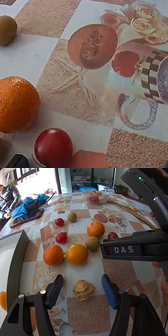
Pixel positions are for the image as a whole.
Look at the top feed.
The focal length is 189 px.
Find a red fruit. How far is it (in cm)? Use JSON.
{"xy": [54, 147], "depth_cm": 10.2}
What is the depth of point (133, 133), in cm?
12.4
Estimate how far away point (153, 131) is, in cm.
12.5
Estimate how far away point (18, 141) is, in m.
0.121
